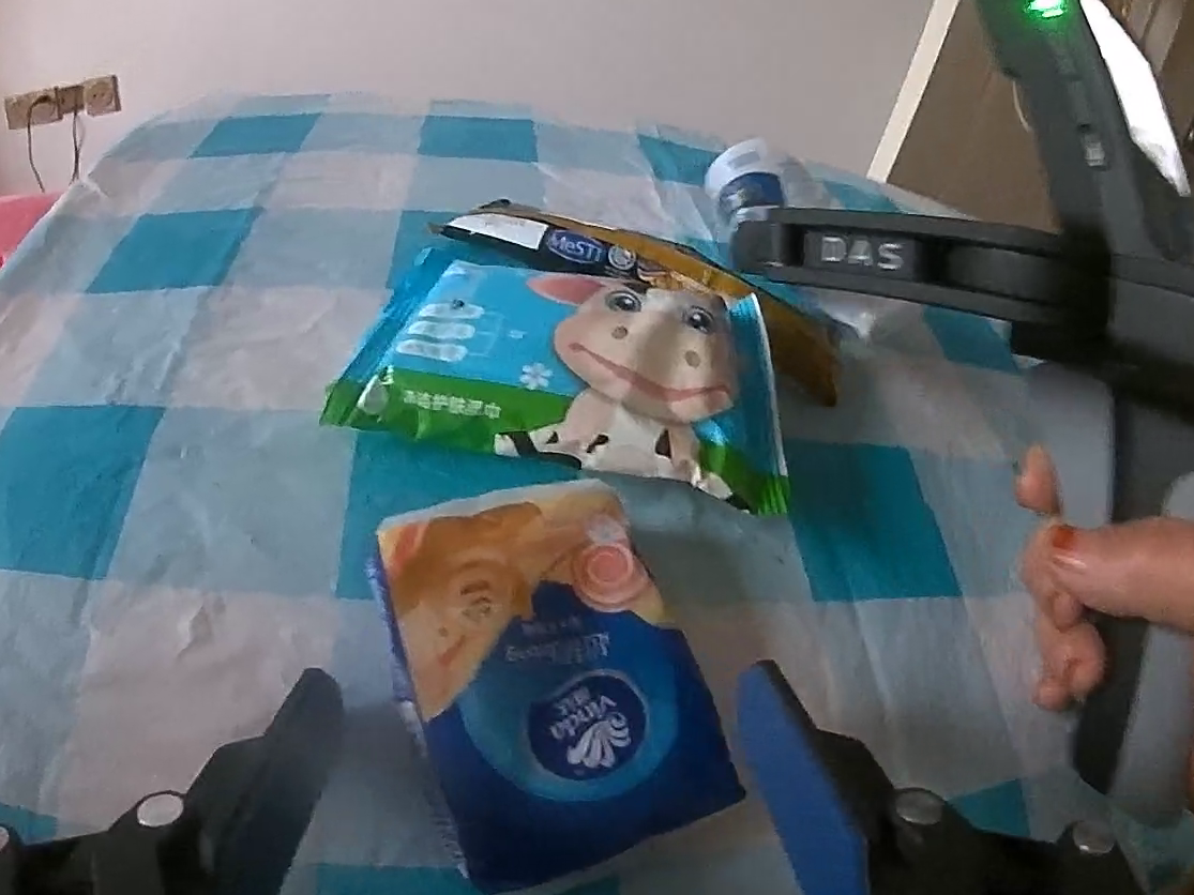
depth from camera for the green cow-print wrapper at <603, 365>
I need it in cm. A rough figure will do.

I'd say 15 centimeters.

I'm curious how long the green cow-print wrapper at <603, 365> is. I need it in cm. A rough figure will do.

I'd say 11 centimeters.

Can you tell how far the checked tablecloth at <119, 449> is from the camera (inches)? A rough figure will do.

Roughly 6 inches from the viewpoint.

